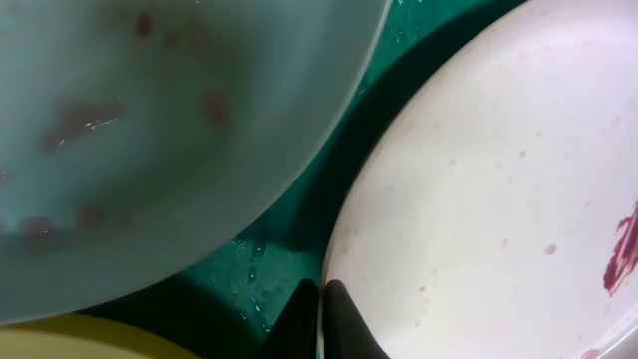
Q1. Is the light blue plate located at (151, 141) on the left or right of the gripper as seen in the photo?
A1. I'm going with left.

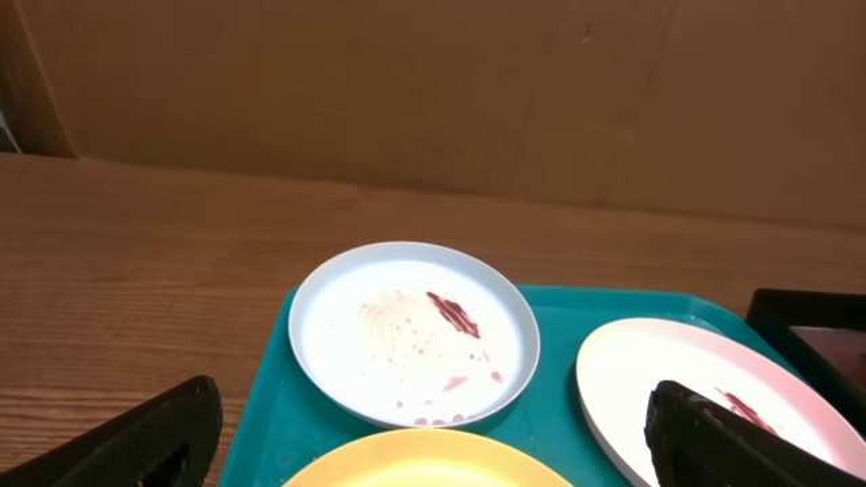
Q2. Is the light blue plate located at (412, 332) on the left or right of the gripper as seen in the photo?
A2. I'm going with left.

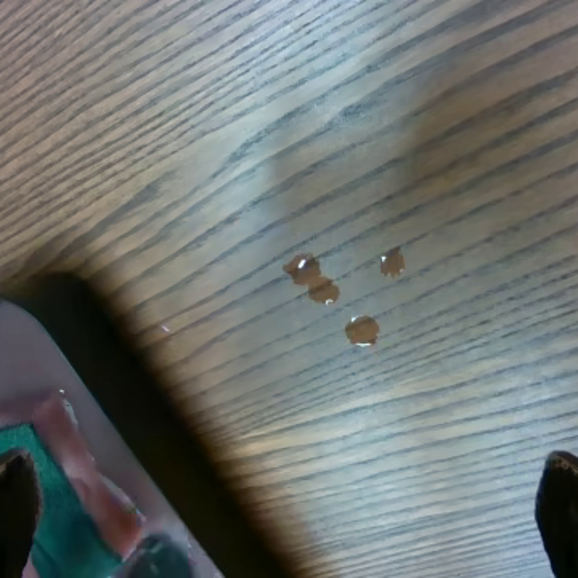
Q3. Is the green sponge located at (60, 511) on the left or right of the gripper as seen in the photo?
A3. I'm going with left.

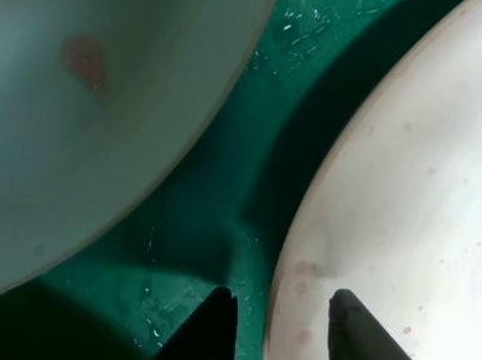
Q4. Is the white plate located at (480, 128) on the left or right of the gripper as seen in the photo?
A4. I'm going with right.

